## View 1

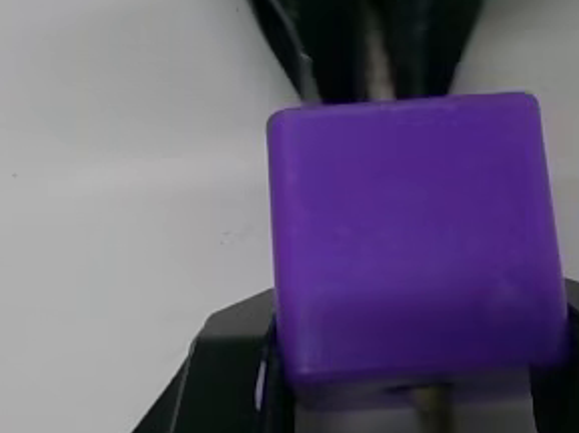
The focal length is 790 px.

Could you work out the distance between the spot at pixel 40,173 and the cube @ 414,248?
5.9 cm

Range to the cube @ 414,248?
It's 7.7 cm away.

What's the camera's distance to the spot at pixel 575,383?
Estimated at 7.4 cm.

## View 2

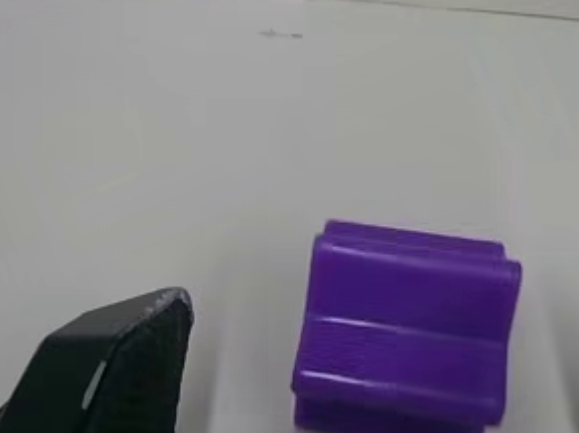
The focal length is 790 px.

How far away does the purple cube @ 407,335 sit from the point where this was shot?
Approximately 11.7 cm.

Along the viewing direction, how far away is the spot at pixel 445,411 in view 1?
It's about 9.1 cm away.

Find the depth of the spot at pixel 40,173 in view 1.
It's about 11.2 cm away.

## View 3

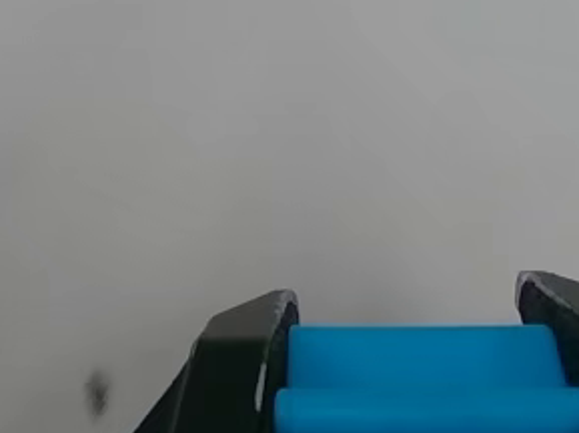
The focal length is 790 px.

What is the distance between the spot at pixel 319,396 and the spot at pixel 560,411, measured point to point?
It's about 2.1 cm.

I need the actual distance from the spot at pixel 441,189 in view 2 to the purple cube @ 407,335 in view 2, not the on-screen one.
Straight line: 6.1 cm.

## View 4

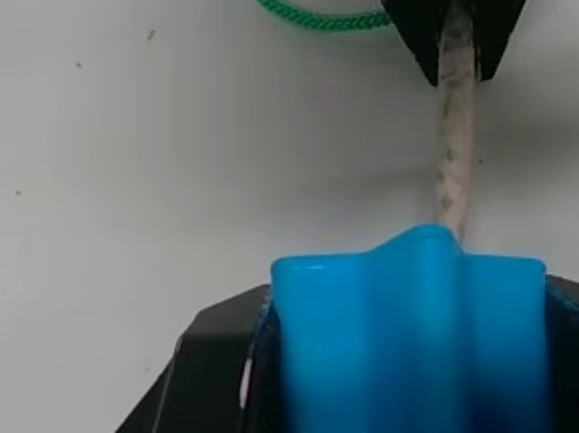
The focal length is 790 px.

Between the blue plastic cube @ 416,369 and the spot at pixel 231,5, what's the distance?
Roughly 7.5 cm.

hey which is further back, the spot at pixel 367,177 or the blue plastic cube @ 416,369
The spot at pixel 367,177 is further.

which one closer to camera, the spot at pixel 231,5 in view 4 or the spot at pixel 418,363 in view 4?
It's the spot at pixel 418,363 in view 4.

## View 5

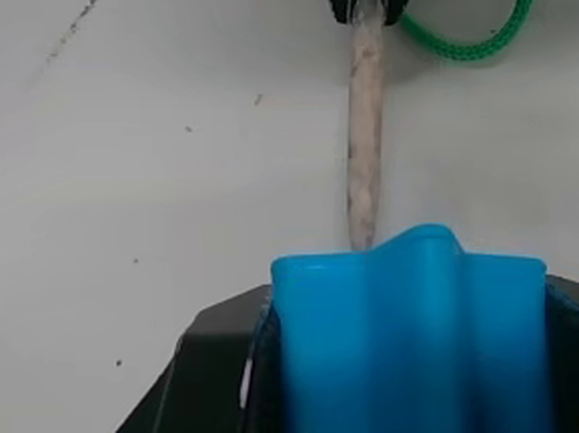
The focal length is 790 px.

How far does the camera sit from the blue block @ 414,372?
Estimated at 8.2 cm.

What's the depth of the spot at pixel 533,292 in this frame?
It's about 8.8 cm away.

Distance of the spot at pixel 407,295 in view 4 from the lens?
I'd say 8.3 cm.

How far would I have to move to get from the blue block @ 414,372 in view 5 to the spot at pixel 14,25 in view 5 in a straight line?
It comes to 9.2 cm.

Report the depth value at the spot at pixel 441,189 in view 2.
Approximately 17.0 cm.

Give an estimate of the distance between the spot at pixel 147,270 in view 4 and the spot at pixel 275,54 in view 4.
Approximately 4.0 cm.

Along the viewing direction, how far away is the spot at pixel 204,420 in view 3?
Its depth is about 6.3 cm.

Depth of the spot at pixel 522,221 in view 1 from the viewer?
Close to 7.6 cm.

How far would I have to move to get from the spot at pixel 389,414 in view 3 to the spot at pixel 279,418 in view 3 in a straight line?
It comes to 1.0 cm.

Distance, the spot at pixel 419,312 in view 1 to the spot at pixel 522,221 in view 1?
I get 1.4 cm.

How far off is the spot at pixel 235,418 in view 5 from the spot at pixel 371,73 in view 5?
They're about 6.8 cm apart.

